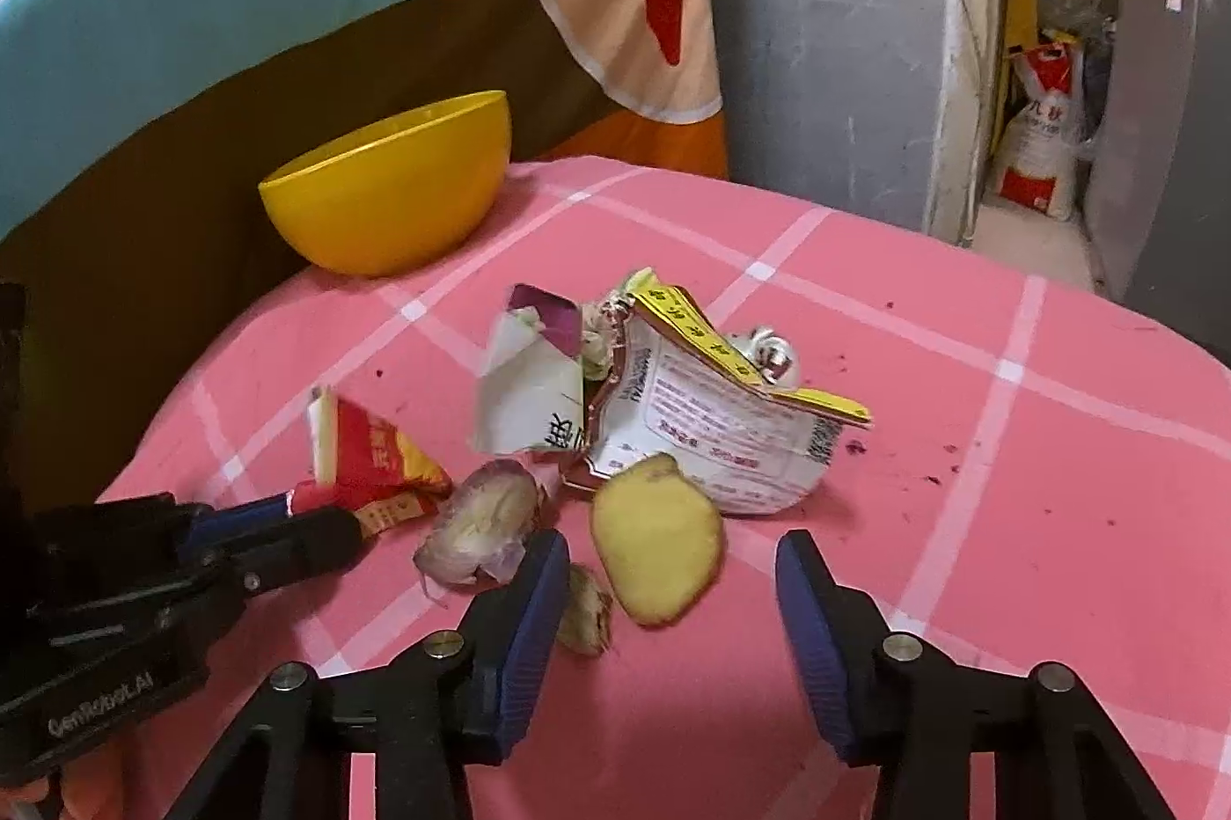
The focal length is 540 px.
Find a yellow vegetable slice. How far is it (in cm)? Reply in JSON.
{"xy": [658, 535], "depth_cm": 12.8}
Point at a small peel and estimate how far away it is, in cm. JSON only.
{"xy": [587, 611], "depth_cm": 12.1}
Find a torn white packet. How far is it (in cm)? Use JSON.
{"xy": [715, 430], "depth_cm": 12.5}
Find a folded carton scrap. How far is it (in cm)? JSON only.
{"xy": [530, 387], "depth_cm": 12.7}
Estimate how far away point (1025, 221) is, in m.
1.115
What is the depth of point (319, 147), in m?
0.243
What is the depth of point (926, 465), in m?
0.146
